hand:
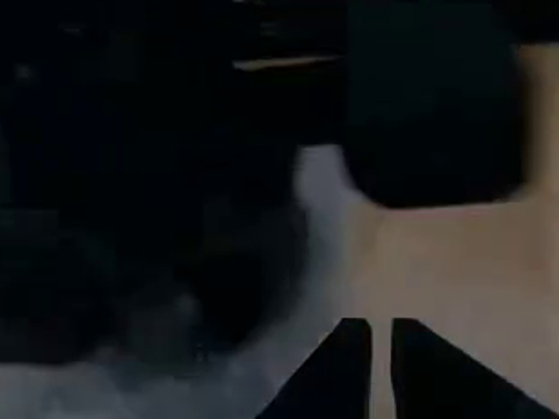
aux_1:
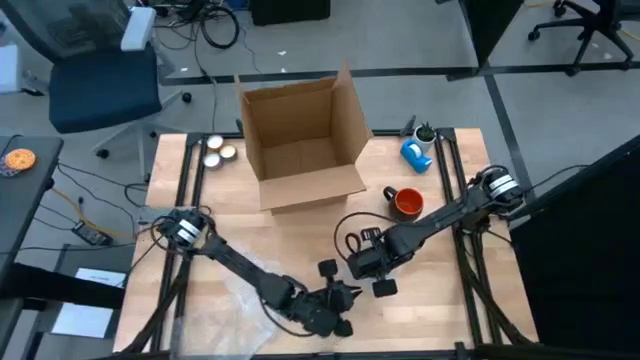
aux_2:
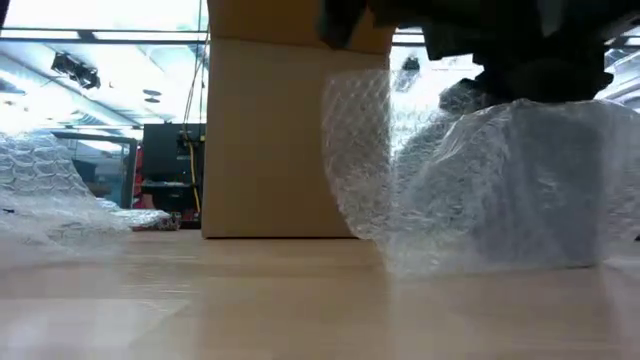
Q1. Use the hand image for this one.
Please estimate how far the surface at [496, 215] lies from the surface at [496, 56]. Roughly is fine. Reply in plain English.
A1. The real-world distance between the surface at [496, 215] and the surface at [496, 56] is approximately 8 in.

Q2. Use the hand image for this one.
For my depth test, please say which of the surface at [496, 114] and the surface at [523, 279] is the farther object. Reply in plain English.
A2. Measured from the camera, the farther of the surface at [496, 114] and the surface at [523, 279] is the surface at [523, 279].

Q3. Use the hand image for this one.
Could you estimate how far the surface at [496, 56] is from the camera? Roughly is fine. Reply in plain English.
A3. The surface at [496, 56] lies at roughly 4 in from the camera.

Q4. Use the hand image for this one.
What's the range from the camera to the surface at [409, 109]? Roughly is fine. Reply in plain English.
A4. Along the camera's viewing axis, the surface at [409, 109] is 4 in out.

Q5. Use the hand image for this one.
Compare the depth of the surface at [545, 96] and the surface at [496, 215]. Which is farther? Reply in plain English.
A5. Comparing the surface at [496, 215] and the surface at [545, 96], the more distant object is the surface at [545, 96].

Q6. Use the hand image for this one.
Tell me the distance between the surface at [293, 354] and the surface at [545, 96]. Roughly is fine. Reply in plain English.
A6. The real-world distance between the surface at [293, 354] and the surface at [545, 96] is approximately 9 in.

